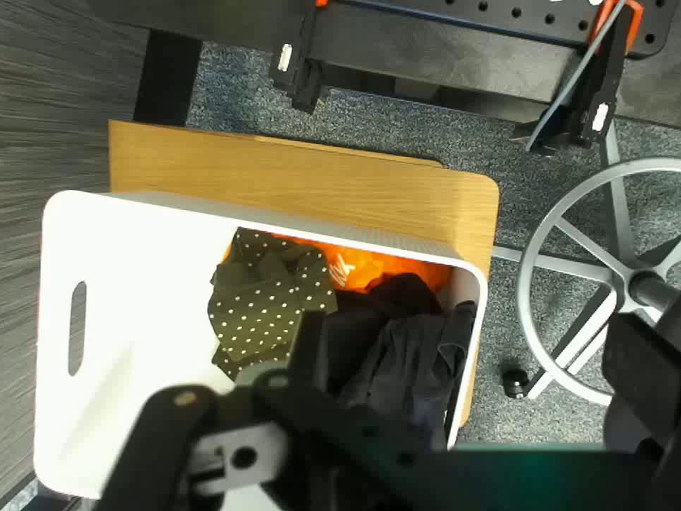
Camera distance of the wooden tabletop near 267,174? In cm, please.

about 58.8 centimeters

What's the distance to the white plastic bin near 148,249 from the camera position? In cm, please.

about 61.5 centimeters

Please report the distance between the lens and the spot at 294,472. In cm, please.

about 11.4 centimeters

